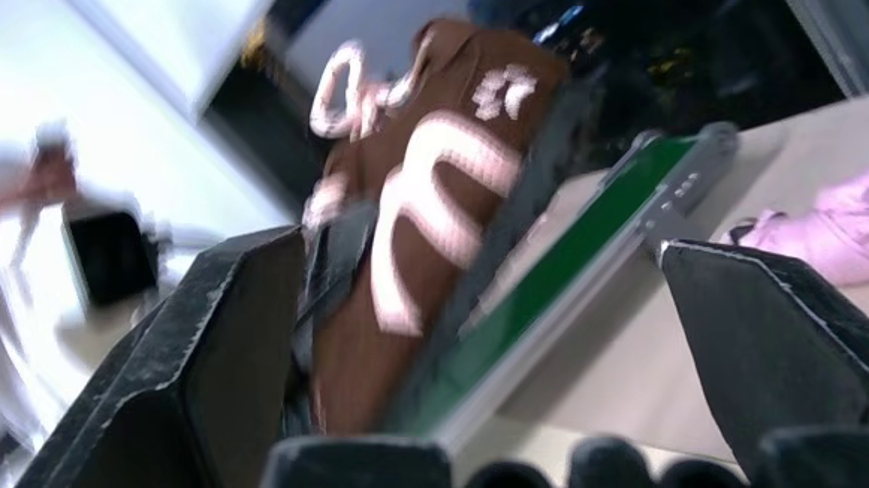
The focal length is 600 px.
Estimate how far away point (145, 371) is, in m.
0.060
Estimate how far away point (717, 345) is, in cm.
8.9
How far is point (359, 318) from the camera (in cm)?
15.2
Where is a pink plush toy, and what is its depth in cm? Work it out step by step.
Pixel: (865, 223)
Edge pixels: (821, 191), (861, 283)
Size in the image = sqrt((861 - 821)**2 + (283 - 191)**2) = 100 px
Physical size ~ 6.0 cm
Depth = focal length * physical size / size in the image = 600 * 6.0 / 100 = 36.0 cm
